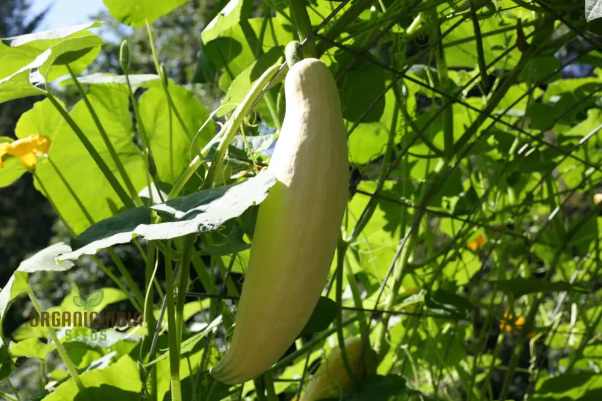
Is the breadth of the long cream-colored squash smaller than 0.12 meters? Reply YES or NO.
YES.
Regardless of distance from the camera, is the large green leaf at (178, 213) or the long cream-colored squash bigger?
The long cream-colored squash.
